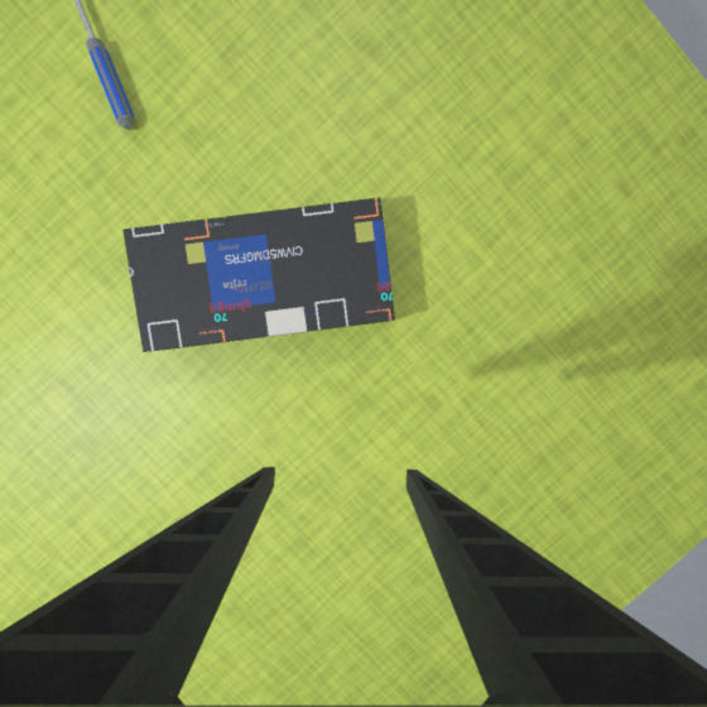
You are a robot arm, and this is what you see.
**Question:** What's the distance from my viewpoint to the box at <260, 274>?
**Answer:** I'd estimate 245 millimetres.

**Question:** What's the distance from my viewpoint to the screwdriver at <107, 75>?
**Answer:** I'd estimate 252 millimetres.

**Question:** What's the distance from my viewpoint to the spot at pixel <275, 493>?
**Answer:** I'd estimate 286 millimetres.

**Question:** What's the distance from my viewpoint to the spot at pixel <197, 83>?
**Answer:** I'd estimate 266 millimetres.

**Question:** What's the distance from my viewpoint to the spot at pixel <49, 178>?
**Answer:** I'd estimate 268 millimetres.

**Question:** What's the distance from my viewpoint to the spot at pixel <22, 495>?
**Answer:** I'd estimate 283 millimetres.

